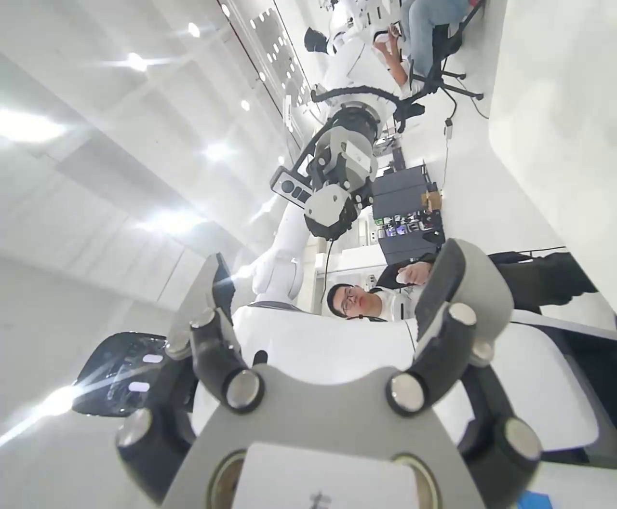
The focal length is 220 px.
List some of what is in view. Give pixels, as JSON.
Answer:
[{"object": "zip tie", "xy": [328, 255]}]

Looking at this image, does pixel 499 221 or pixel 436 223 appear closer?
pixel 499 221

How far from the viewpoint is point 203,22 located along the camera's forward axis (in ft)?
15.405

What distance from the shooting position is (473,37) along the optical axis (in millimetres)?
1864

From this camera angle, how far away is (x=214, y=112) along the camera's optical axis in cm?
491.7

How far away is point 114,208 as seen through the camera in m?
3.739

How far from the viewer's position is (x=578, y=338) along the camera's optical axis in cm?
37.7

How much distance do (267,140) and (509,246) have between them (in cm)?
601.5

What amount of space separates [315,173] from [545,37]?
1.027ft

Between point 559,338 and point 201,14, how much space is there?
7.326m

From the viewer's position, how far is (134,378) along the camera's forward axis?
42.8cm

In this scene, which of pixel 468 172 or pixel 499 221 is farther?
pixel 468 172

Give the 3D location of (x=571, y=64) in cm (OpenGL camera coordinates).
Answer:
(25.1, 17.8, -21.8)

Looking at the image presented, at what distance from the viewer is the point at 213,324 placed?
3.15 inches

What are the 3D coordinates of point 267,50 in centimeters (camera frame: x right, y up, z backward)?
(-153.9, 483.5, -552.7)

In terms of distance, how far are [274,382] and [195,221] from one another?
18.081 ft

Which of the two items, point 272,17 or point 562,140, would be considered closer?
point 562,140

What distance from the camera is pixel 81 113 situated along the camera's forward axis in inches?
130.67
